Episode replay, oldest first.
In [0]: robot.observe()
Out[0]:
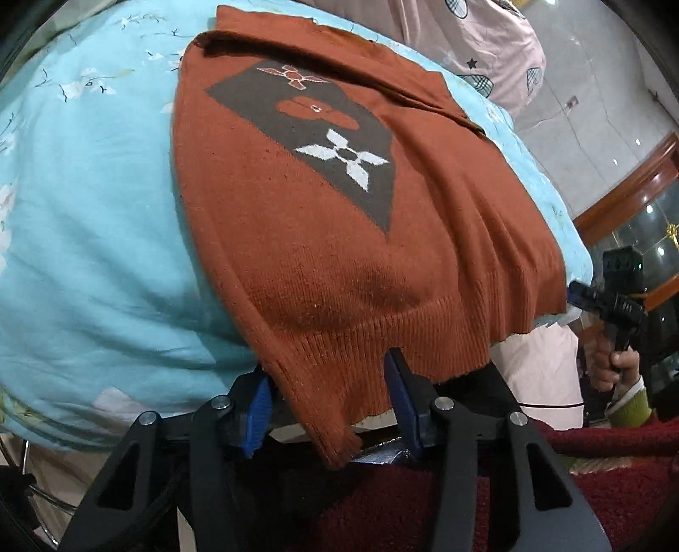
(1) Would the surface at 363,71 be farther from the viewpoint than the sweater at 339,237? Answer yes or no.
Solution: yes
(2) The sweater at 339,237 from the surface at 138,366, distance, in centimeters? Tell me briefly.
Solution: Around 11.0 cm.
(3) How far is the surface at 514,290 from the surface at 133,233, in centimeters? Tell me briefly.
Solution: approx 26.2 cm
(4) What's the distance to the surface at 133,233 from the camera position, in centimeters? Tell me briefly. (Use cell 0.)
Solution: 8.4 cm, roughly.
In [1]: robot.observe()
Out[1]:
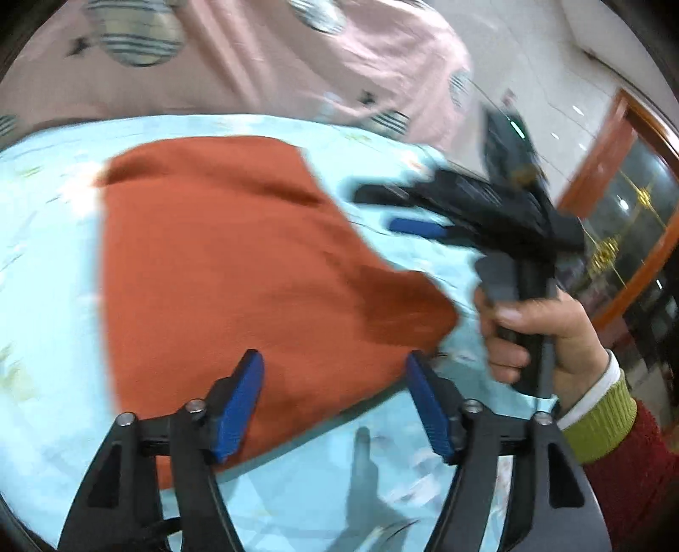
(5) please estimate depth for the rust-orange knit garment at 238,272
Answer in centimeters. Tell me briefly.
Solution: Maybe 18.1 cm.
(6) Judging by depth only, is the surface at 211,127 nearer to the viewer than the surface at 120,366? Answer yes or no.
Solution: no
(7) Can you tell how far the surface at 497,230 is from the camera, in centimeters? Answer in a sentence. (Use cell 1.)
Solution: Its depth is about 11.8 cm.
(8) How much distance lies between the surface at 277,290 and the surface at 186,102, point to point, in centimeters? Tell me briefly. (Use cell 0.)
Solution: Around 13.9 cm.
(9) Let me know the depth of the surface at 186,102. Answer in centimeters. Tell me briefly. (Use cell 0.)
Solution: Roughly 11.7 cm.
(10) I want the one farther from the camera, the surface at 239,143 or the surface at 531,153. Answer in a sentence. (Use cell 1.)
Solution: The surface at 239,143 is the more distant one.
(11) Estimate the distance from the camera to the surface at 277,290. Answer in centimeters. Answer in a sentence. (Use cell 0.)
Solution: That's 10.8 cm.
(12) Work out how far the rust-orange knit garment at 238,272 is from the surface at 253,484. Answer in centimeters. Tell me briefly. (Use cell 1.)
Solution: Somewhere around 14.1 cm.
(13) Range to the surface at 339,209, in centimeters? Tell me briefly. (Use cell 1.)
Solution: Estimated at 25.7 cm.
